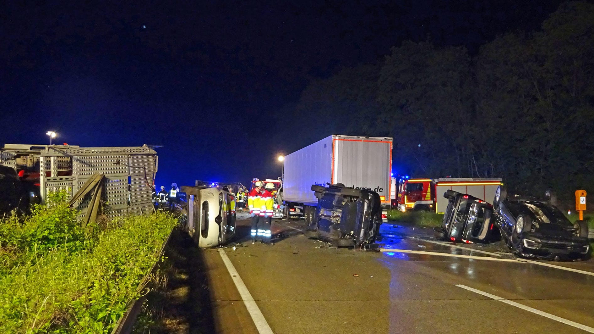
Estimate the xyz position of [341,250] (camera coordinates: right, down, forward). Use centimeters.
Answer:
(117, 219, 1204)

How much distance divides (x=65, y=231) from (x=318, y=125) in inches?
1789

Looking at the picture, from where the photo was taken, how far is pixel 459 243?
14.6 metres

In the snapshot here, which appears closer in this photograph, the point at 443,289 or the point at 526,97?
the point at 443,289

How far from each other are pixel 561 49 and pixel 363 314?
77.7ft

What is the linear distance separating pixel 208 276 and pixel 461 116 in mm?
27934

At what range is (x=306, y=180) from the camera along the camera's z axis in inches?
793

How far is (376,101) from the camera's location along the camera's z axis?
41.8 meters

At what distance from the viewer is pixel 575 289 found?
819 centimetres

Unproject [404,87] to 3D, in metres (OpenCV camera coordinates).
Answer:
(9.07, -6.69, 38.84)

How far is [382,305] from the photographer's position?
675cm

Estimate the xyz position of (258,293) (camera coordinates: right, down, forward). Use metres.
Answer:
(-0.62, 2.03, 7.41)

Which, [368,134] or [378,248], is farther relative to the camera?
[368,134]

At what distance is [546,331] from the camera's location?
18.6 feet

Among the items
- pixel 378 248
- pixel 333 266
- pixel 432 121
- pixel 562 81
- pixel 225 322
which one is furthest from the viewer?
pixel 432 121

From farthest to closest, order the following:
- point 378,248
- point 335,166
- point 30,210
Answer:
point 335,166
point 378,248
point 30,210

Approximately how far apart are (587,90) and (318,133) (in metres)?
30.3

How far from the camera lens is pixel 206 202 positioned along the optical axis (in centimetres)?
1139

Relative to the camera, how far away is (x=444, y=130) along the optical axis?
3434 centimetres

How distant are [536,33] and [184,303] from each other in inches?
1016

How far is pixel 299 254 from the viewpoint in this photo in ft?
37.2

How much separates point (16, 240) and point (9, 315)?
3116 mm

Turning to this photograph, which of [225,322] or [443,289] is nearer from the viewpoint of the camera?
[225,322]
